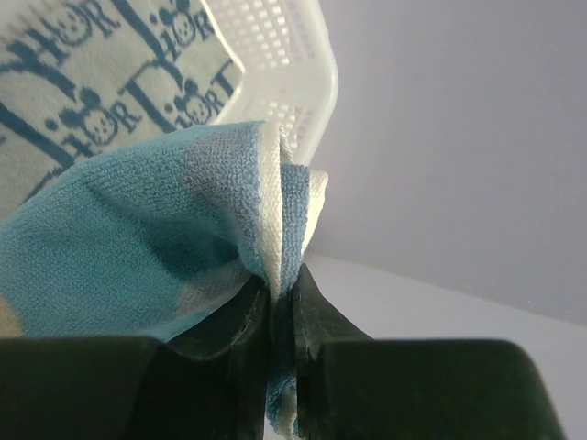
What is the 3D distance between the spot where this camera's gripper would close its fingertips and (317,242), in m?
0.48

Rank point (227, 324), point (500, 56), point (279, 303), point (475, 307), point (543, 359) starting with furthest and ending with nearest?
point (475, 307), point (543, 359), point (500, 56), point (279, 303), point (227, 324)

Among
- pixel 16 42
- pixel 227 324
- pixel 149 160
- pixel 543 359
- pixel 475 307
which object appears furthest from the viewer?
pixel 475 307

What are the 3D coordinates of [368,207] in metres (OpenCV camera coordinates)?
(0.107, -0.022, 0.533)

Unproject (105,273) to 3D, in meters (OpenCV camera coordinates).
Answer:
(-0.075, 0.020, 0.143)

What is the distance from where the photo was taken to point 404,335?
1.525ft

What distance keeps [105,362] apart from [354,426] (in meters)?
0.02

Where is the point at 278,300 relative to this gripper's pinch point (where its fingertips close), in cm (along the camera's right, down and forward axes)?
(0.0, 0.3, -4.3)

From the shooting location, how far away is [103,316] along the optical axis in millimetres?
144

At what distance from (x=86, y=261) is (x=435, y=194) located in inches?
16.64

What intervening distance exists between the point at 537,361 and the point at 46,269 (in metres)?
0.48

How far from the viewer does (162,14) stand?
0.27 m

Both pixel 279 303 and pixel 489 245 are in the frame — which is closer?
pixel 279 303

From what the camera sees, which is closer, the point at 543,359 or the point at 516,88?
the point at 516,88

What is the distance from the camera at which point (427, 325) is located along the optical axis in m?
0.47

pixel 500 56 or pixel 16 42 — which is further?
pixel 500 56

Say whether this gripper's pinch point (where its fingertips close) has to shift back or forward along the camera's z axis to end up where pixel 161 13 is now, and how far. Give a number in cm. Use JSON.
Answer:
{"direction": "forward", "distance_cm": 11.8}

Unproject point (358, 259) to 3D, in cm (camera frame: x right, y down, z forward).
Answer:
(10.3, 6.1, 59.4)

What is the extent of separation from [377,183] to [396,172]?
0.03 m

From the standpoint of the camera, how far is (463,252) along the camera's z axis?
48.5 cm

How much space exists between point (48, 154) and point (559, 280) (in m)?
0.53

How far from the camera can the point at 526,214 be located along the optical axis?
0.42 metres

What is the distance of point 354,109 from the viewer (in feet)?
1.54

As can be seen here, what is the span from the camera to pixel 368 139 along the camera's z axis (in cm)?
48.1

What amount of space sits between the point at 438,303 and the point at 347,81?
325 mm

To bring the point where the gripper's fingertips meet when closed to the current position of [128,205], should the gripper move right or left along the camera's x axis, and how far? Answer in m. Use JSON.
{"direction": "left", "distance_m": 0.055}

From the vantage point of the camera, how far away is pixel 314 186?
0.12 meters
